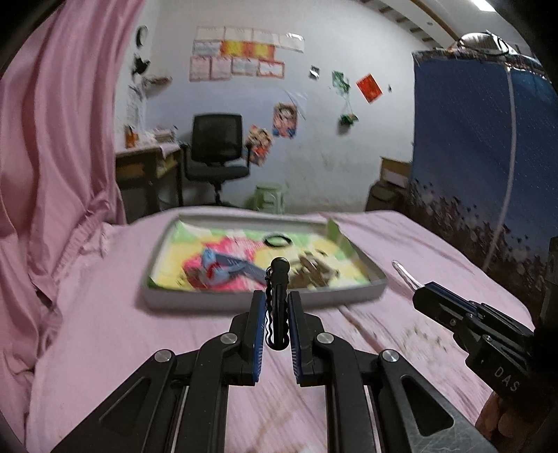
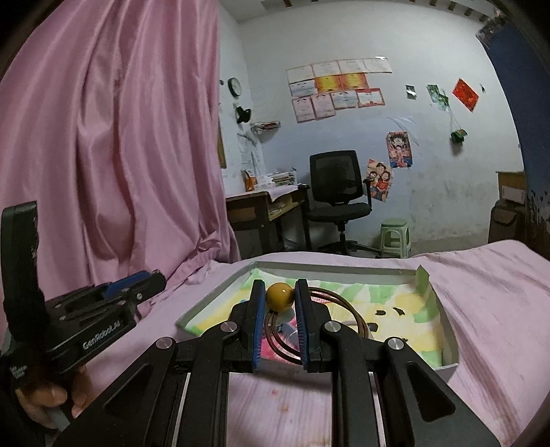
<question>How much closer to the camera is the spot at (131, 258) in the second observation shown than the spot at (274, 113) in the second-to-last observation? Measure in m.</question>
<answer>1.33 metres.</answer>
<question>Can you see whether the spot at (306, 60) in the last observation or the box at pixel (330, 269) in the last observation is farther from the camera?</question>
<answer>The spot at (306, 60) in the last observation.</answer>
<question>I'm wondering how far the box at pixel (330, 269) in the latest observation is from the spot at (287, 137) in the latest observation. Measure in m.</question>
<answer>1.87 metres.</answer>
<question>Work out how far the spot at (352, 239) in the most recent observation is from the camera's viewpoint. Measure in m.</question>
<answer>2.00 metres.</answer>
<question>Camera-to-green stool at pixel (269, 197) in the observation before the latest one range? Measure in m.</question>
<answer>1.94 metres.</answer>
